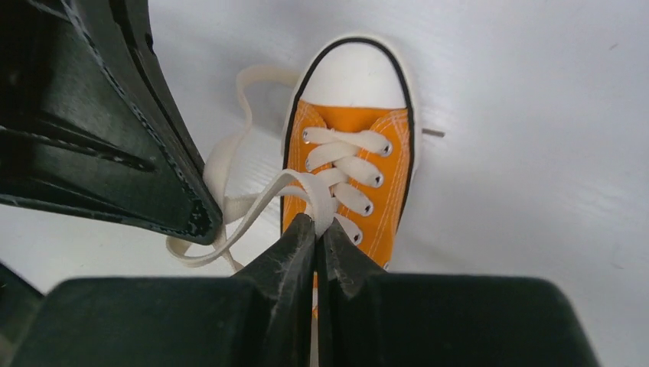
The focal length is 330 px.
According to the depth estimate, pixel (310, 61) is twenty-three centimetres from the camera.
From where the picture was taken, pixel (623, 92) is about nineteen centimetres away.
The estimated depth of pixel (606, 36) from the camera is nineteen centimetres.
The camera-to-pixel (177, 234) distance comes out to thirteen centimetres.
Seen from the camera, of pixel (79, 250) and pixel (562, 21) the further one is pixel (79, 250).
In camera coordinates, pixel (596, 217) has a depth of twenty centimetres.
